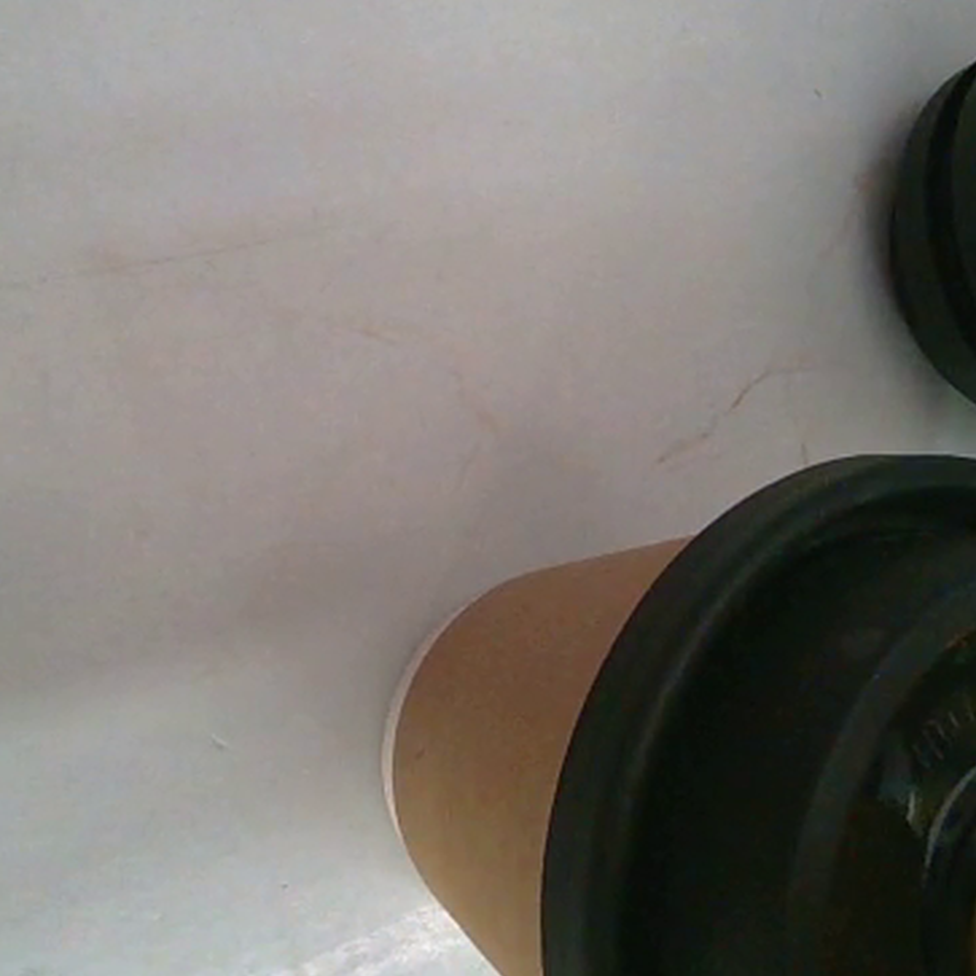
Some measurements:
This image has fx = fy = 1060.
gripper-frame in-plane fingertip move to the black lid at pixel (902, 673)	Right 3.8 centimeters / up 2.1 centimeters.
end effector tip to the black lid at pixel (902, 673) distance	4.4 centimeters.
